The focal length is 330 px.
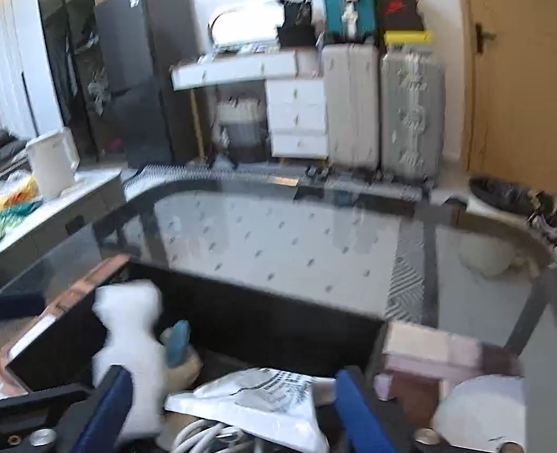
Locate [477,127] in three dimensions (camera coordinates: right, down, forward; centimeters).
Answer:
(134.6, -72.3, 184.8)

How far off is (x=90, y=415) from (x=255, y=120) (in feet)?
6.78

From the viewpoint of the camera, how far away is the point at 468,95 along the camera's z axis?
177.7cm

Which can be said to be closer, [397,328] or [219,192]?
[397,328]

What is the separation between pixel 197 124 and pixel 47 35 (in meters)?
1.79

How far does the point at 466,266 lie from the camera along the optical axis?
1.060 feet

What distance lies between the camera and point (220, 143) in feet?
7.62

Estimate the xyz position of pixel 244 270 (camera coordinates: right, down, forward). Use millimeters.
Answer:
(-35, 45, 335)

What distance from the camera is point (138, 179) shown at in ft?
7.16

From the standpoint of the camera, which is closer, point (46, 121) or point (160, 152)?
point (160, 152)

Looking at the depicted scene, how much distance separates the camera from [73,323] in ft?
0.55

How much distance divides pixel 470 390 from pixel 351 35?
5.896 feet

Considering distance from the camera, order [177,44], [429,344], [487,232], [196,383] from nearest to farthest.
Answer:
[196,383] → [429,344] → [487,232] → [177,44]

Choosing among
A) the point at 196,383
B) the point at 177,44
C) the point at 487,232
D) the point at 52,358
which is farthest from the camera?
the point at 177,44

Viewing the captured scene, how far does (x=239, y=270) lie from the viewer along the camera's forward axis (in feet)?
1.10

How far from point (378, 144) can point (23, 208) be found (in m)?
1.70

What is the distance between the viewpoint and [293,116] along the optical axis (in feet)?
6.08

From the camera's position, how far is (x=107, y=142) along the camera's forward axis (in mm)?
2481

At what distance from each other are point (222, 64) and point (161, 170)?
90.2 cm

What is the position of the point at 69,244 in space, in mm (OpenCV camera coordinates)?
(-311, 16, 419)

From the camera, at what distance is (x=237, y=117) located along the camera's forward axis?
6.623 ft

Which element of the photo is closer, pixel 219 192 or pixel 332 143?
pixel 219 192

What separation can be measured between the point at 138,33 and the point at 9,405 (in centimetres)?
238.9
